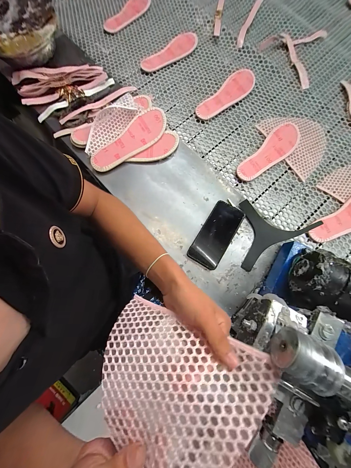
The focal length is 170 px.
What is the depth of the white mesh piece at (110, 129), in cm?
47.3
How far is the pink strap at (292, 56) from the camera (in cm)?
57.1
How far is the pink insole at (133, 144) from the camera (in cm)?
47.5
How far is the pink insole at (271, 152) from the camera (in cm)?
48.7
